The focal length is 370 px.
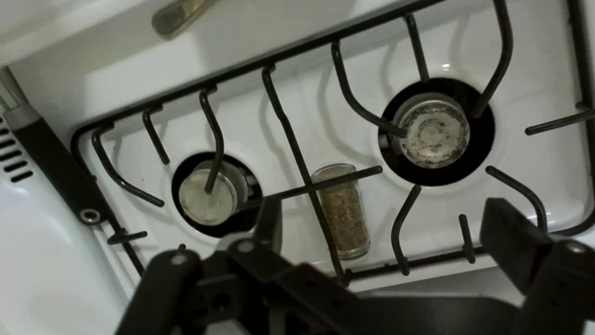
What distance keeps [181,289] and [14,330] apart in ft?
1.38

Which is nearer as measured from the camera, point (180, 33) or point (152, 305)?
point (152, 305)

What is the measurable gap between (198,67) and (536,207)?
304 millimetres

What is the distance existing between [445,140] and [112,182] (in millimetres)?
338

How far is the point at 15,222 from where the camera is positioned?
367 mm

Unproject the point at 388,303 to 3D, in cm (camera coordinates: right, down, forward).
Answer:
(2.1, 3.2, 8.6)

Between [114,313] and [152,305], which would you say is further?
[114,313]

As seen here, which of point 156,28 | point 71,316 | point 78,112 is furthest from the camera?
point 71,316

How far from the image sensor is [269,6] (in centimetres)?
30.4

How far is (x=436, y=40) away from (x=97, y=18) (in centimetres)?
27.0

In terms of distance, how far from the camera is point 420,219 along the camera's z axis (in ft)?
1.20

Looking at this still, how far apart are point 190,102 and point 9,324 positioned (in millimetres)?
293

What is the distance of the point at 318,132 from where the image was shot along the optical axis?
14.01 inches

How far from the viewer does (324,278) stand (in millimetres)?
92

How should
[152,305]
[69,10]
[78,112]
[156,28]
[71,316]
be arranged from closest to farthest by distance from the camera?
[152,305], [69,10], [156,28], [78,112], [71,316]

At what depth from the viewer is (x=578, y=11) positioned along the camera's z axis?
0.27 m

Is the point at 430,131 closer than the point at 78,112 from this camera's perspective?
Yes

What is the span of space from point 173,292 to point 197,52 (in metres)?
0.28

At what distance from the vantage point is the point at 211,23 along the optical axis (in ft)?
1.04

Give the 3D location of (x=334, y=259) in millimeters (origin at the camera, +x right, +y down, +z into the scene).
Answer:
(34, 85, 342)

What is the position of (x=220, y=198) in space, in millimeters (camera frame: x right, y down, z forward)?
(-78, 32, 382)

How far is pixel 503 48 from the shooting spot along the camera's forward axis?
10.23 inches

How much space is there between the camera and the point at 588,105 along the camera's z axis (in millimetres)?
286
